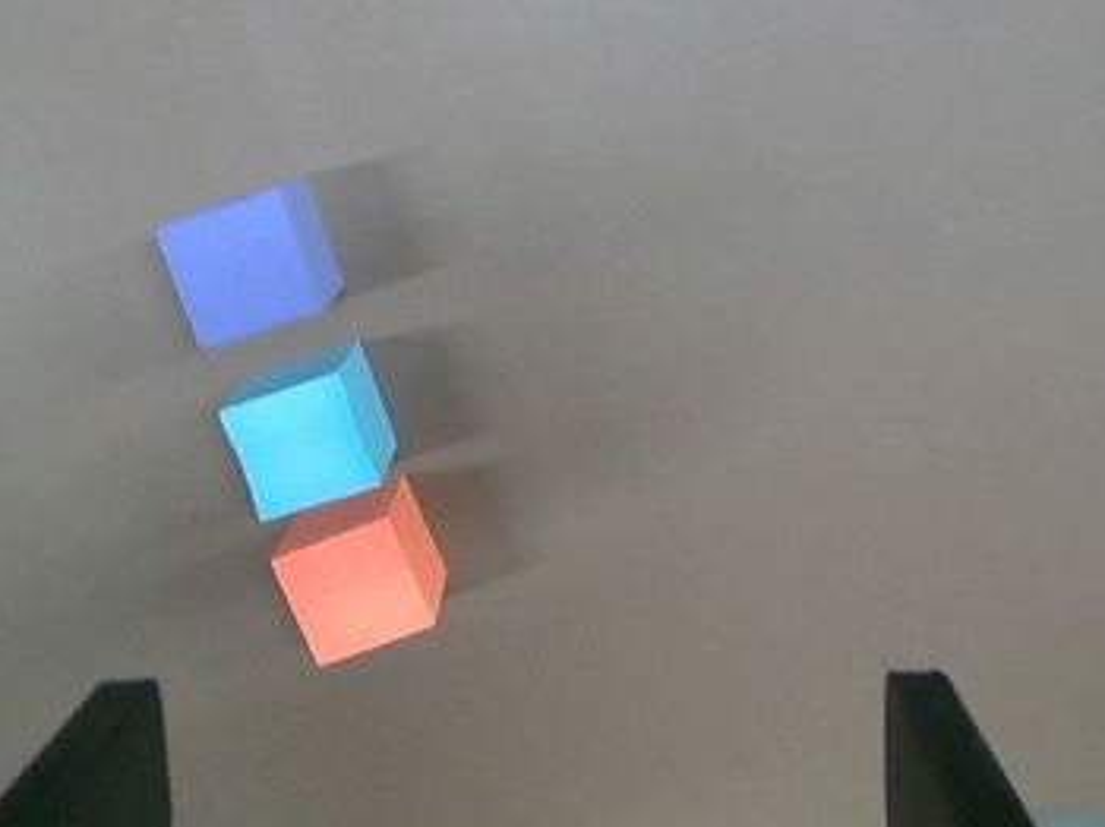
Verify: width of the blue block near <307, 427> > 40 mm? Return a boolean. True
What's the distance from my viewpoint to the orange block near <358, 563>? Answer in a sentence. I'd say 586 mm.
